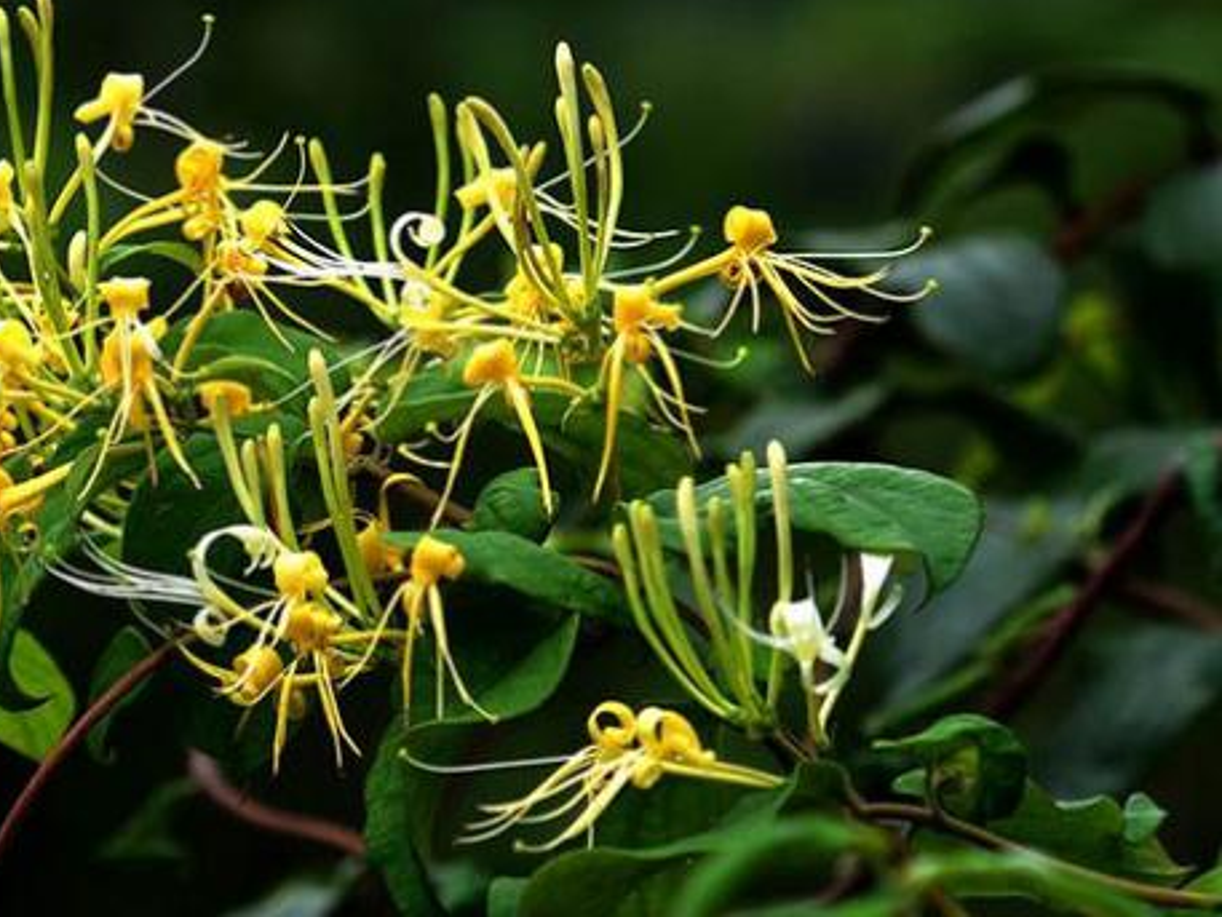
1. Tell me the distance from the viewpoint to the green leaf seen at (870, 511). I need it in inches.
18.0 inches
2. Estimate how far from the lens point (423, 747) is. I need it in inches.
18.1 inches
3. what depth is point (52, 319) at
I need it in inches.
18.8 inches
4. Does point (734, 677) fall at a range of less than 9.2 inches from the camera? Write 1 for yes and 0 for no.
0
